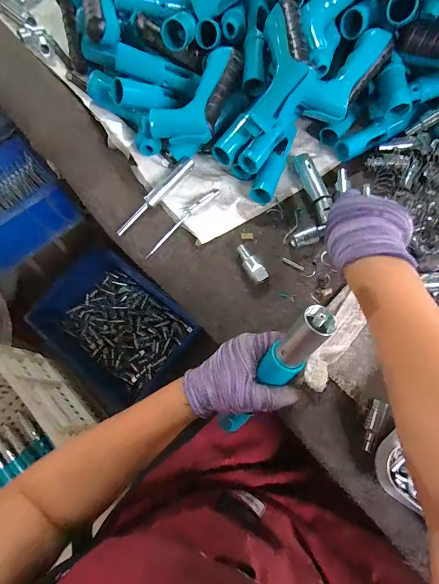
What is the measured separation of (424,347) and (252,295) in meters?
0.19

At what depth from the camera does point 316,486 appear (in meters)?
0.45

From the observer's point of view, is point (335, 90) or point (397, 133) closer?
point (335, 90)

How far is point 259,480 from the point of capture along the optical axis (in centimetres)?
44.9

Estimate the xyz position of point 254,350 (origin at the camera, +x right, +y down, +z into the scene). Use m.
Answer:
(0.032, 0.053, 0.281)

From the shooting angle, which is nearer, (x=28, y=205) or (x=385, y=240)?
(x=385, y=240)

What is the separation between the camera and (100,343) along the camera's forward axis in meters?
0.90

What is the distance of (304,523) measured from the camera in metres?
0.43

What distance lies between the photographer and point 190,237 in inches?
15.48

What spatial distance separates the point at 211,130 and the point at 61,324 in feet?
2.55

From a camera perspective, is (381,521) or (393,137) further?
(393,137)

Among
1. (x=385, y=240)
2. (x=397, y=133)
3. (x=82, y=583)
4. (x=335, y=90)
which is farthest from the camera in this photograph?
(x=397, y=133)

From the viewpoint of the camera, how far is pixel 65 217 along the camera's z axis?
743mm

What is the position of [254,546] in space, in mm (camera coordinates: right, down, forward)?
(38, 274, 328)

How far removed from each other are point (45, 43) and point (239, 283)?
51.1cm

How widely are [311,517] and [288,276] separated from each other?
347mm

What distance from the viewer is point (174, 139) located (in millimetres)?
372

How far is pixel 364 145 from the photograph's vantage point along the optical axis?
40.3 centimetres

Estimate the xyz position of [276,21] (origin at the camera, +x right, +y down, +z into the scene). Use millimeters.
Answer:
(63, -302, 341)

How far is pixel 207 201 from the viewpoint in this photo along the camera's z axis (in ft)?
1.32

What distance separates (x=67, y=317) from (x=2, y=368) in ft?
1.16

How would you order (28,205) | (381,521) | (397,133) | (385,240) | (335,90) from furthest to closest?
(28,205) > (397,133) > (335,90) > (381,521) > (385,240)

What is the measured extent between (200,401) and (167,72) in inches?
16.23
